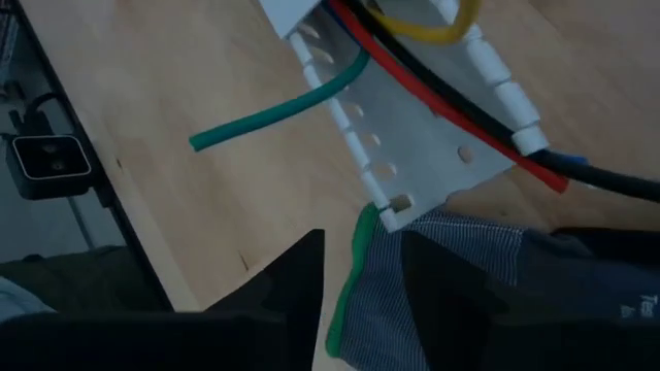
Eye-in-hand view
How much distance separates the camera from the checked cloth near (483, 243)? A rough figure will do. 0.12 m
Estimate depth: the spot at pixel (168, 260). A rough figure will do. 0.26 m
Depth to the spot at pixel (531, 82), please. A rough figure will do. 0.12 m
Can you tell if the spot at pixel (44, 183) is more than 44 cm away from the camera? No
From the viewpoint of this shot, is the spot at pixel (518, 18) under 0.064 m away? No
